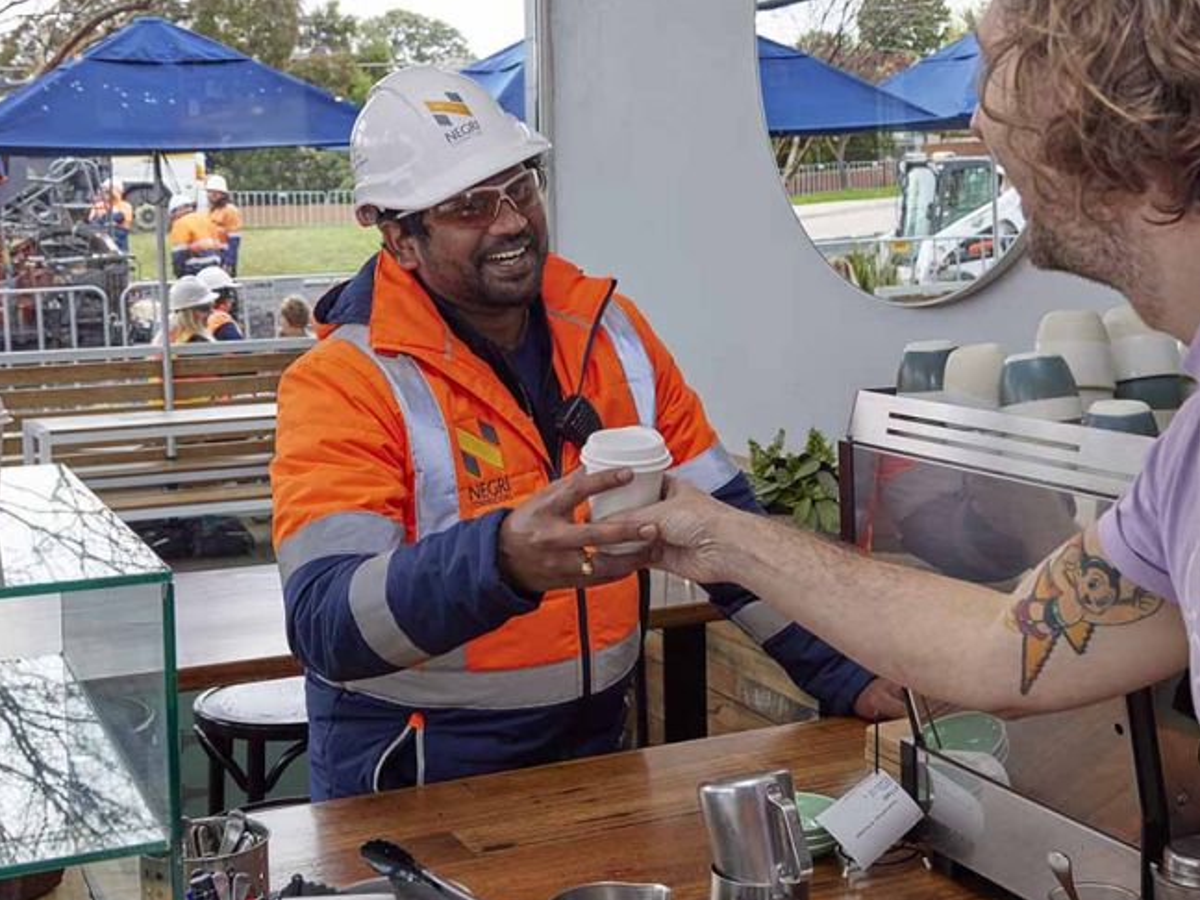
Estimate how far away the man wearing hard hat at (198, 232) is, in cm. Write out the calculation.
Edge pixels: (194, 199), (194, 273)
Physical size ~ 22.5 cm
Size in the image = 273 - 199 = 74 px
Focal length ~ 1750 px
Distance = focal length * physical size / size in the image = 1750 * 22.5 / 74 = 532.1 cm
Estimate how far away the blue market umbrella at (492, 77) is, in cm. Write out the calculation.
Edge pixels: (519, 40), (519, 120)
Physical size ~ 26.2 cm
Size in the image = 120 - 40 = 80 px
Distance = focal length * physical size / size in the image = 1750 * 26.2 / 80 = 573.1 cm
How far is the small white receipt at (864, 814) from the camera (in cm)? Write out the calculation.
Edge pixels: (837, 848), (906, 791)
Physical size ~ 9.8 cm
Size in the image = sqrt((906 - 837)**2 + (848 - 791)**2) = 89 px
Distance = focal length * physical size / size in the image = 1750 * 9.8 / 89 = 192.7 cm
